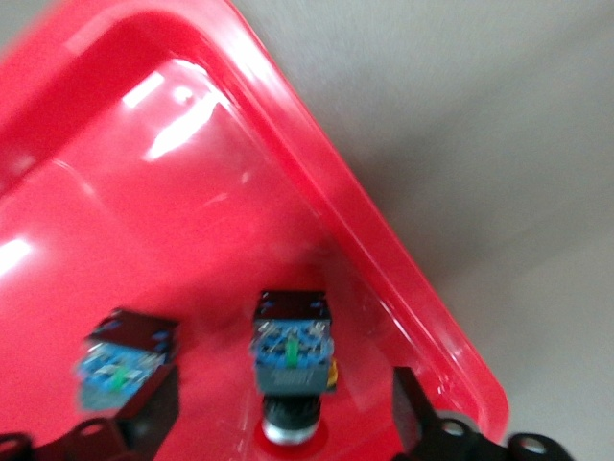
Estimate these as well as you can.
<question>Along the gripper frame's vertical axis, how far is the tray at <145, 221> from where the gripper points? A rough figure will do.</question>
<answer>Shift 7 cm up.</answer>
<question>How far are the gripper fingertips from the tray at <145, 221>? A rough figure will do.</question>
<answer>Estimated at 9 cm.</answer>
